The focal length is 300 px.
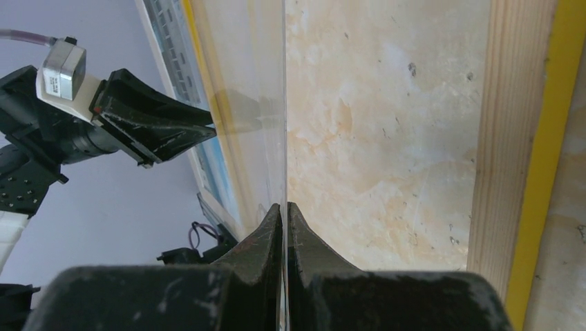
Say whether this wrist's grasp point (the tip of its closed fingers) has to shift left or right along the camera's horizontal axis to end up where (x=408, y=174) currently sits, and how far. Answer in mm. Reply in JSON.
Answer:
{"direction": "right", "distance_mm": 63}

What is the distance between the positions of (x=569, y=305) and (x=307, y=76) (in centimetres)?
17.0

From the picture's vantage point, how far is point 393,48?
13.4 cm

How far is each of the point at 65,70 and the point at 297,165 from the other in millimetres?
239

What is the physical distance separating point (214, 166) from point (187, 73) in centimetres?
16.2

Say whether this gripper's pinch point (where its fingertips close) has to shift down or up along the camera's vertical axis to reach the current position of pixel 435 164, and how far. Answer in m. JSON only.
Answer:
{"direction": "up", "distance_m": 0.022}

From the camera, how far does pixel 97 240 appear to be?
780mm

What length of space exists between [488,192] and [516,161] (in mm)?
18

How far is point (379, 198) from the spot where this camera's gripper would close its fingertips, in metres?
0.064

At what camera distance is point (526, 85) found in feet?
0.314

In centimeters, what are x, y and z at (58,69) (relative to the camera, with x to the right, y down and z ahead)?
(-22.1, -9.3, 27.8)

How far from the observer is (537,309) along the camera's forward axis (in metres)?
0.119

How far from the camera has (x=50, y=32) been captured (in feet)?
2.127

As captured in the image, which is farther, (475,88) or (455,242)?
(455,242)

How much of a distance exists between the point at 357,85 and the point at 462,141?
0.063 meters

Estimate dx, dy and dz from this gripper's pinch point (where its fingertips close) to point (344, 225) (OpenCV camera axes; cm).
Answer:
(4.3, 2.4, 7.7)

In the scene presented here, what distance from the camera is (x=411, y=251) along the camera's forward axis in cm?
17.1

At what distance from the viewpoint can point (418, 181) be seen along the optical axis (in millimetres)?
149

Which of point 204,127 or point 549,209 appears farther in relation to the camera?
point 204,127

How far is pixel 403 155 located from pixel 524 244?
6.2 centimetres

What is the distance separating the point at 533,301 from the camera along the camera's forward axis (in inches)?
4.68

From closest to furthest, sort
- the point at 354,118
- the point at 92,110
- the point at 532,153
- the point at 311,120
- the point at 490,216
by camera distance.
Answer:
1. the point at 532,153
2. the point at 490,216
3. the point at 354,118
4. the point at 311,120
5. the point at 92,110

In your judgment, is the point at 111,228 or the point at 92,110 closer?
the point at 92,110

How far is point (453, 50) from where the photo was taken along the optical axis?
0.366ft

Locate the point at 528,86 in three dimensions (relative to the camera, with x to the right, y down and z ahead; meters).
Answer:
(0.076, -0.026, 0.095)

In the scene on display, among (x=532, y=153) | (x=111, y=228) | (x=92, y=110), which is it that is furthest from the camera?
(x=111, y=228)

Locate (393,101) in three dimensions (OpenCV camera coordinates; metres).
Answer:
(0.049, -0.032, 0.144)
